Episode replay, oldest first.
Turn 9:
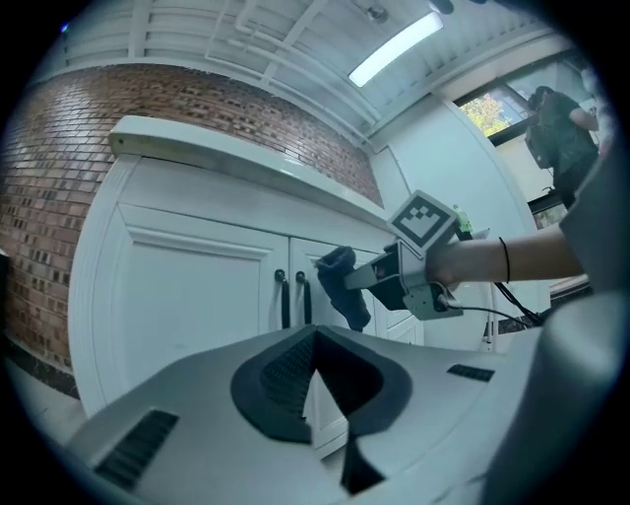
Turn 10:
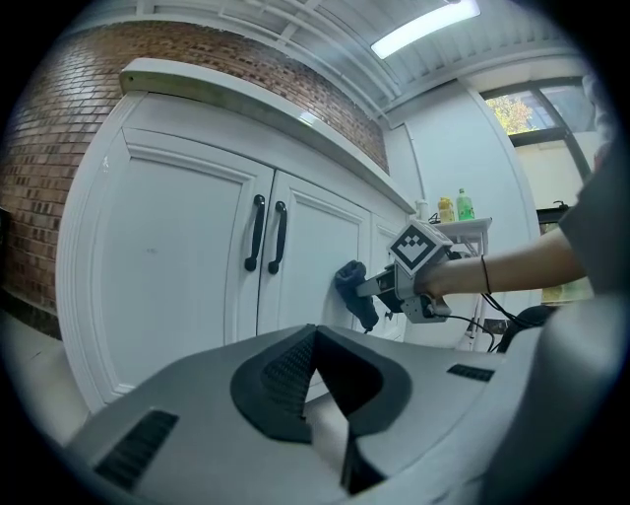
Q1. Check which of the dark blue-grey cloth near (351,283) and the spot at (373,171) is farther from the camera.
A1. The spot at (373,171)

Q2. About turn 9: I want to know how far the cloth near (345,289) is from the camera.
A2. 238 millimeters

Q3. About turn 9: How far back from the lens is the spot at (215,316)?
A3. 181 millimeters

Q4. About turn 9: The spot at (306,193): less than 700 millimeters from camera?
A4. Yes

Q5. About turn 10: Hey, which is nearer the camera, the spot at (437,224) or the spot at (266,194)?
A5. The spot at (266,194)

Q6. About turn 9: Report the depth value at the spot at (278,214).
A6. 285 millimeters

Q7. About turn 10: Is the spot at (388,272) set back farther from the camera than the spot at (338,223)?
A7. No

